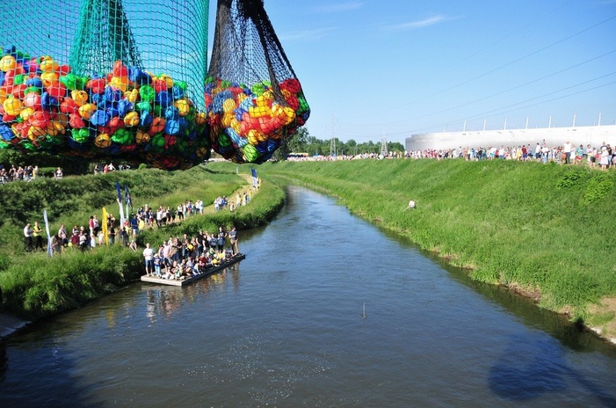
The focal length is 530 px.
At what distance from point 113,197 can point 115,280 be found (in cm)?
1797

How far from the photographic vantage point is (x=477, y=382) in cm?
1392

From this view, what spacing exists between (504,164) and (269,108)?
36.9 meters

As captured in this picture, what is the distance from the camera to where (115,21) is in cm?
379

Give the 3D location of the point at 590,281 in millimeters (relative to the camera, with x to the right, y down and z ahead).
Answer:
(9676, 2658, 18256)

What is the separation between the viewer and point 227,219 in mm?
34273

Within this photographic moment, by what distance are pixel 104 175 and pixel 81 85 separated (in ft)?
132

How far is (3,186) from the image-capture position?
97.0ft

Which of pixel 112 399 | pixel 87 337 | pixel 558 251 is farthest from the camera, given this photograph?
pixel 558 251

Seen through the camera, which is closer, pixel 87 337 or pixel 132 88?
pixel 132 88

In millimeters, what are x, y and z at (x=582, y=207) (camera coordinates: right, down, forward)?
(12964, 185, 25217)

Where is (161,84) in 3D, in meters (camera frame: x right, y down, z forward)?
(-1.00, -0.81, 3.60)

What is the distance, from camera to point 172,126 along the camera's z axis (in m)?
3.65

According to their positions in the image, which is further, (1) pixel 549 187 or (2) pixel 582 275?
(1) pixel 549 187

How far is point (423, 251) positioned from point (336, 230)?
308 inches

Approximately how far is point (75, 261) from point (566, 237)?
20.2 meters

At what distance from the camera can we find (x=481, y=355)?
50.3ft

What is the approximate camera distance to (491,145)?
56.2 m

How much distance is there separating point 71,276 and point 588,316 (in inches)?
713

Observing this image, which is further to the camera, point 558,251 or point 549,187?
point 549,187

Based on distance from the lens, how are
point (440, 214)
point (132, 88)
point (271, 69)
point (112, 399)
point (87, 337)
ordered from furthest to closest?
1. point (440, 214)
2. point (87, 337)
3. point (112, 399)
4. point (271, 69)
5. point (132, 88)

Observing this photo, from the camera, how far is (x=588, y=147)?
1453 inches

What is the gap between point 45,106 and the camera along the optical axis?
3336 mm
